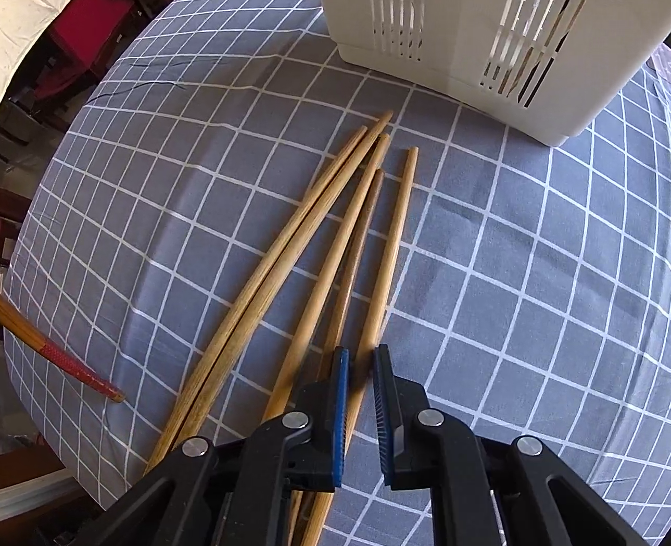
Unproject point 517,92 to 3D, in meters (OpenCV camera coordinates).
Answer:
(0.077, -0.080, 0.107)

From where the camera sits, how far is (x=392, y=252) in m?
0.131

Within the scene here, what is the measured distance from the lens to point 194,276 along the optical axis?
0.482 ft

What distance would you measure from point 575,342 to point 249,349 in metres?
0.149

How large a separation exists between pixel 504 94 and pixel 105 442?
0.291m

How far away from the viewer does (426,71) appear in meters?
0.128

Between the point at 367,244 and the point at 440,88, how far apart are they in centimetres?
9.0

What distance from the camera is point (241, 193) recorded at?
5.88 inches

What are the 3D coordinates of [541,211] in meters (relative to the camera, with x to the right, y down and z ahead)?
(0.094, -0.029, 0.124)

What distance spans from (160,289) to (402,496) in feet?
0.507

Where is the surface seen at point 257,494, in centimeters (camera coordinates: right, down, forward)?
(-1.7, 4.6, 5.4)

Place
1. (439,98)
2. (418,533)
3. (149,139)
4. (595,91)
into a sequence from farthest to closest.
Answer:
1. (149,139)
2. (439,98)
3. (418,533)
4. (595,91)

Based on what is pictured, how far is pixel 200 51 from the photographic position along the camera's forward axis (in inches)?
6.97

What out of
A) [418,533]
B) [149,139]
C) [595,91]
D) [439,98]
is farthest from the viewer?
[149,139]

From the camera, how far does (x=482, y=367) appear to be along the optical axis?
120 millimetres

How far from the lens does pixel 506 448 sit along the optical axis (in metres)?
0.065

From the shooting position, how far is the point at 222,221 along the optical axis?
149 millimetres

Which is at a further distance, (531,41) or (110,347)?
(110,347)

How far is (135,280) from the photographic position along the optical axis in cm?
15.3

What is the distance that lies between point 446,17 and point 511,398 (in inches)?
6.28

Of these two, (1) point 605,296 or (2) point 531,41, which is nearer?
(2) point 531,41

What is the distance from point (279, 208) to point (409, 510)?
152mm

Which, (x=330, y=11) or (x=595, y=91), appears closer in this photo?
(x=595, y=91)
